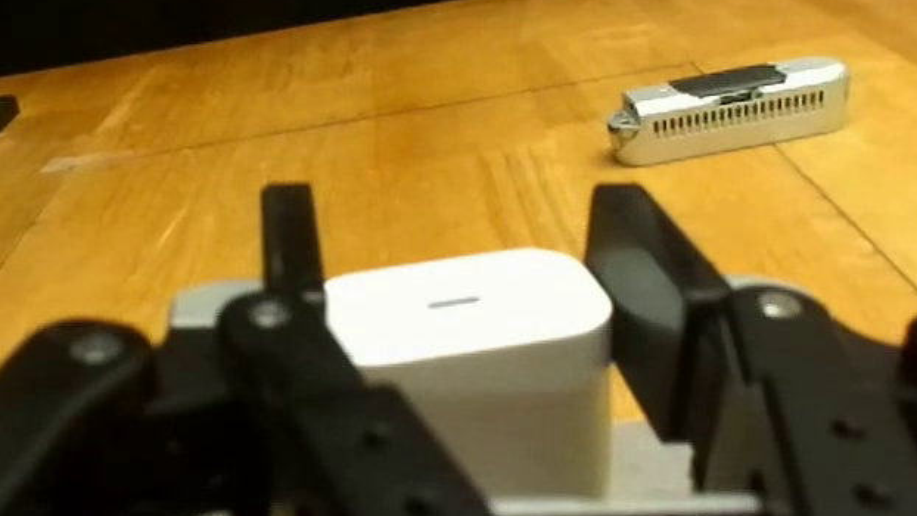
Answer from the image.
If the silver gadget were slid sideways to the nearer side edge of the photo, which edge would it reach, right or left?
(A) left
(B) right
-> B
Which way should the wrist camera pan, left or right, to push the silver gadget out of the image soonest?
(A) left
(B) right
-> A
